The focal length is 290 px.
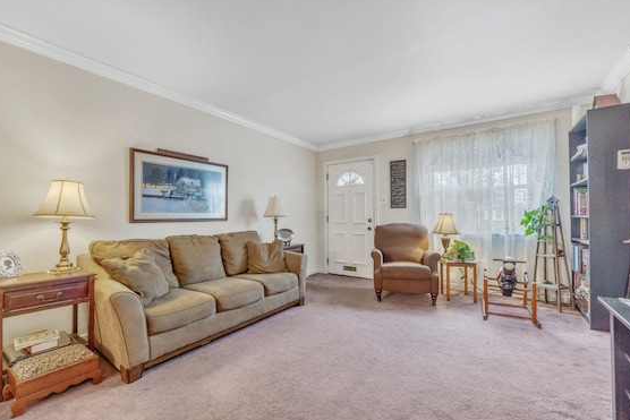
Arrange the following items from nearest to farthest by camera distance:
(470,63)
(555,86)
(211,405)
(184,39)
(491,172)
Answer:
1. (211,405)
2. (184,39)
3. (470,63)
4. (555,86)
5. (491,172)

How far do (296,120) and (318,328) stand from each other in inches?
110

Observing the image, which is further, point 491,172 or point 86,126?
point 491,172

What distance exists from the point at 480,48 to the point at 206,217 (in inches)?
125

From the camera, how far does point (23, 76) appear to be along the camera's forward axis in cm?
208

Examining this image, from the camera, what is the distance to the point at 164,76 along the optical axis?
2743 mm

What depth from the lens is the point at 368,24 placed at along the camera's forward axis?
6.82 ft

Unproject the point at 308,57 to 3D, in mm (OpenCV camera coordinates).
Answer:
(-63, -1299, 2471)

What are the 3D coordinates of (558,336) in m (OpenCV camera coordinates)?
(2.12, 1.12, 2.59)

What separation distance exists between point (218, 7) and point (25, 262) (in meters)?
2.33

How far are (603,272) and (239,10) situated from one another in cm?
371

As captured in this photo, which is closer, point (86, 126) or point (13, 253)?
point (13, 253)

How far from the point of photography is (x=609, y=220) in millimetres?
2688

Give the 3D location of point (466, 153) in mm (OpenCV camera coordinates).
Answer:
(2103, -786, 4146)

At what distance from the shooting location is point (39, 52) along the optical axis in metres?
2.15

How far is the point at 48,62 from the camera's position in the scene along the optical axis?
221 centimetres

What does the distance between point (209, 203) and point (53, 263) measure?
5.19ft

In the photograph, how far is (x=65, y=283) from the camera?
1.84 meters

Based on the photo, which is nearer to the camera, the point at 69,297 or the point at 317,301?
the point at 69,297

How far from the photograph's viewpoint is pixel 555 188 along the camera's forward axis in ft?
12.1

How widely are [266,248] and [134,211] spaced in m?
1.48

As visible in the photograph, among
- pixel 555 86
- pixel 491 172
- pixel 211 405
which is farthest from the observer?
pixel 491 172

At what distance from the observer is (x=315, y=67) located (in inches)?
104
